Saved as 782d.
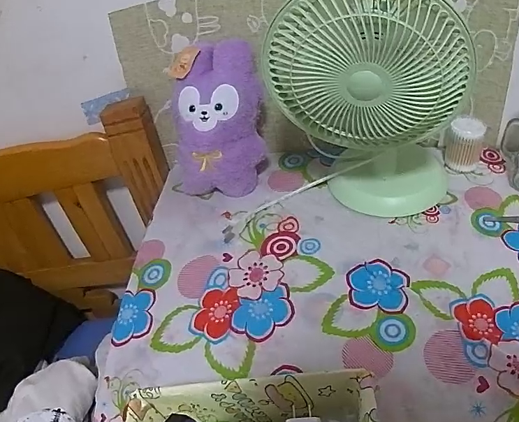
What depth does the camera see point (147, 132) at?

Its depth is about 0.668m.

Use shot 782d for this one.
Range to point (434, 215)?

Maybe 0.547m.

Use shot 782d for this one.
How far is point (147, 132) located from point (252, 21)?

Estimated: 0.232m.

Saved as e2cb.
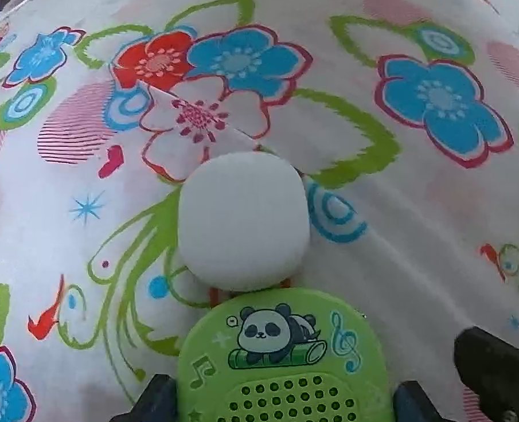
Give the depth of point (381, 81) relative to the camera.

Around 0.178m.

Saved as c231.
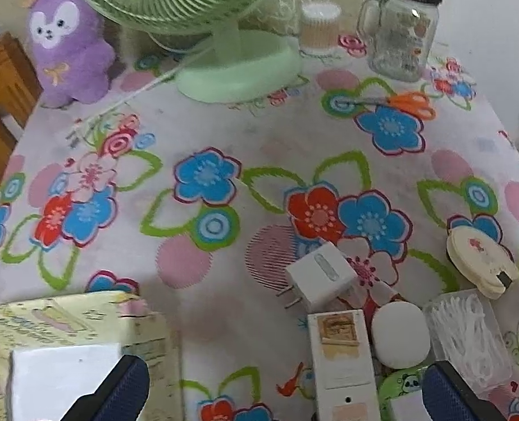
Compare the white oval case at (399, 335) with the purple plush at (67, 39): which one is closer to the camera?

The white oval case is the nearer one.

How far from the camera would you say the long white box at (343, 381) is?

That's 0.219m.

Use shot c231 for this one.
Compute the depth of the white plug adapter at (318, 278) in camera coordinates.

0.263m or so.

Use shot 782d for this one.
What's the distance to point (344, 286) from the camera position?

The camera is 0.483m from point (344, 286).

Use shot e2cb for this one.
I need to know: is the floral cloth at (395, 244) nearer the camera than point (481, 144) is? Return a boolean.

True

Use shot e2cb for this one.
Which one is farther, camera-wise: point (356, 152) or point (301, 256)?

That would be point (356, 152).

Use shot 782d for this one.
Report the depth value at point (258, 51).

Its depth is about 0.608m.

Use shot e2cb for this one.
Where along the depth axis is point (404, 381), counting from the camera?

The camera is 0.098m from point (404, 381).

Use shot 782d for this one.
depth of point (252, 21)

Maybe 0.582m.

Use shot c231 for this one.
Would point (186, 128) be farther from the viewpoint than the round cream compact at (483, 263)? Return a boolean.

True

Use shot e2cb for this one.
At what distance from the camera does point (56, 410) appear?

The depth is 0.109m.

